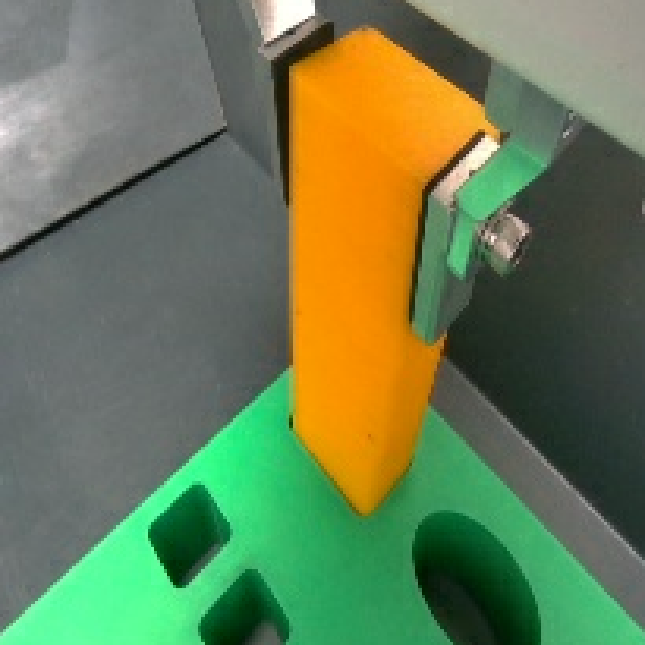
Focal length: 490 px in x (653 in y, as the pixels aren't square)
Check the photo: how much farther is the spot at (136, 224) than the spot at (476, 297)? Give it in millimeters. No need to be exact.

The spot at (136, 224) is farther by 96 mm.

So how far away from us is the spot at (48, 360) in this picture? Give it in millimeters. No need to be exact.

Roughly 317 mm.

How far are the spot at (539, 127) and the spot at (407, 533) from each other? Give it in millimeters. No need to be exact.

Approximately 146 mm.

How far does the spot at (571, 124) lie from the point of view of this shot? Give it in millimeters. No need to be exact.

That's 90 mm.

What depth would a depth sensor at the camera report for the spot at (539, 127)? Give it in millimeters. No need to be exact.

93 mm.

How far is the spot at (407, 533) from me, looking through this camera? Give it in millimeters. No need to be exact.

I'd say 204 mm.

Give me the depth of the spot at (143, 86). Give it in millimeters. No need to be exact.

That's 410 mm.

